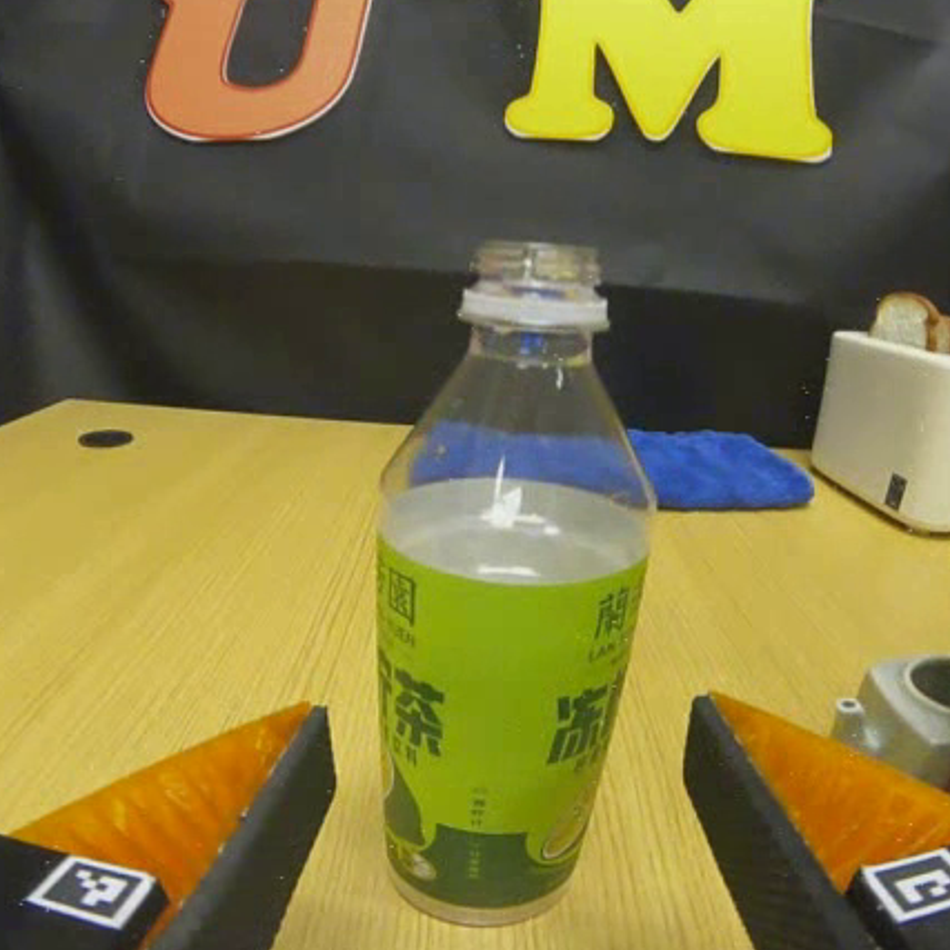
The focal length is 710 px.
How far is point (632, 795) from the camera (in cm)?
21.2
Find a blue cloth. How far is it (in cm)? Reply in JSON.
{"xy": [715, 472], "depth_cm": 54.3}
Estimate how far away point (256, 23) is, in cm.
62.6
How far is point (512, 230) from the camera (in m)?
0.642
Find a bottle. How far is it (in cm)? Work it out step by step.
Location: (517, 488)
Edges: (379, 574), (639, 591)
Span in the image = sqrt((639 - 379)^2 + (591 - 574)^2) = 261 px
Real span: about 4.9 cm
Depth = focal length * real span / span in the image = 710 * 4.9 / 261 = 13.3 cm
